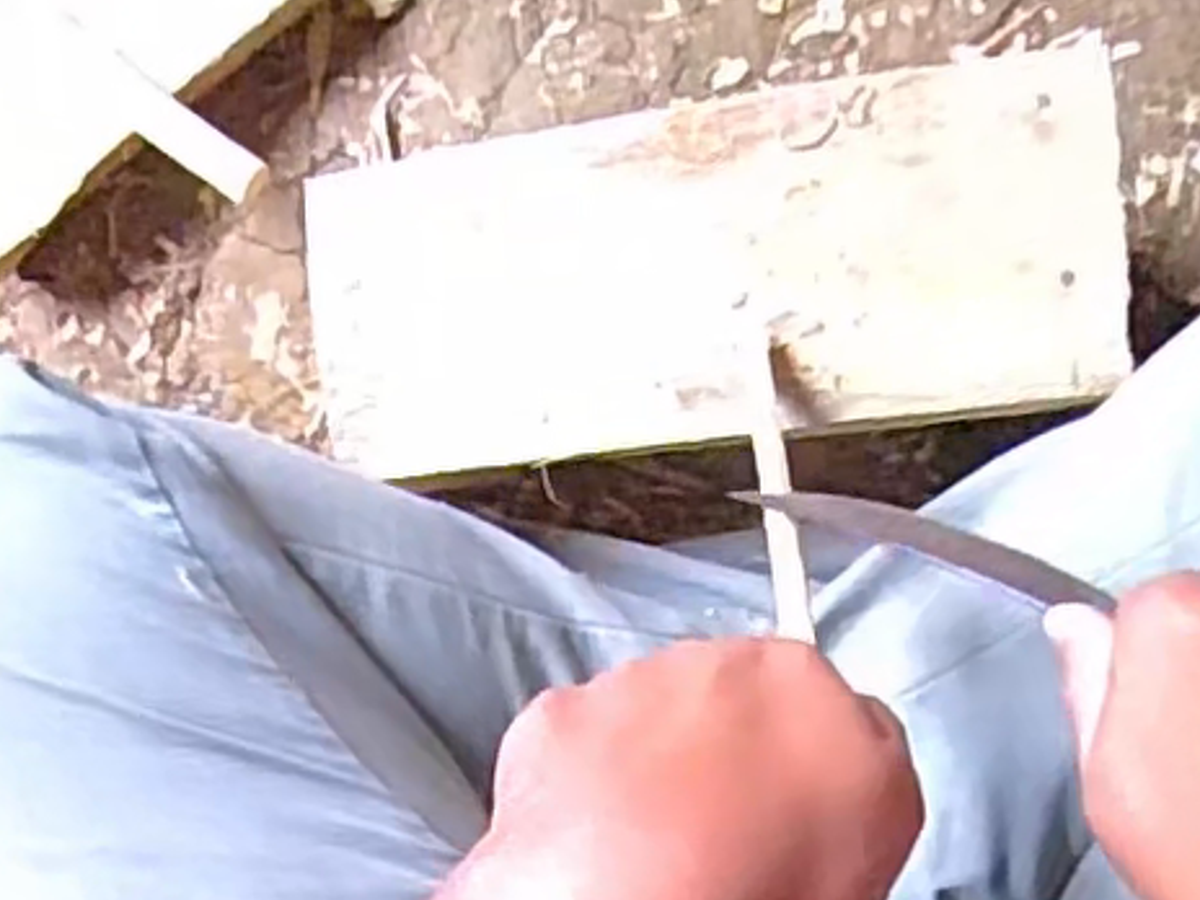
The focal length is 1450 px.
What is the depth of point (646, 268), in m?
0.488
